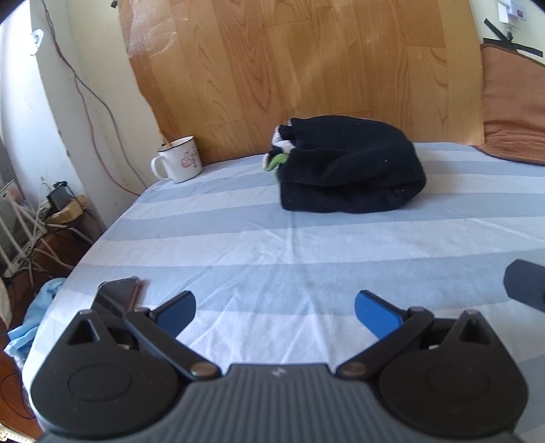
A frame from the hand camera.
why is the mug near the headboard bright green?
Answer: it isn't green, the mug is white.
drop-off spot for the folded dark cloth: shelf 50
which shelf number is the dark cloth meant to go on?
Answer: it's meant to go on shelf 50.
Let me know the depth of the spot @ column 67, row 211. In cm, please.
Answer: 43.1
distance from camera to the small black garment @ column 351, row 167? In cm, please.
Answer: 24.9
Tell me which of the striped bed sheet @ column 272, row 244 and the white enamel mug @ column 178, row 159 sits nearer to the lens.
Answer: striped bed sheet
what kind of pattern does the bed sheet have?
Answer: it has wide stripes in pale blue and white.
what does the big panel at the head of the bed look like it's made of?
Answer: wood, by the look of it
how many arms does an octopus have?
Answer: an octopus has eight arms.
Need the closer of the spot at pixel column 162, row 300 and the spot at pixel column 369, row 56 to the camera.
Answer: spot at pixel column 162, row 300
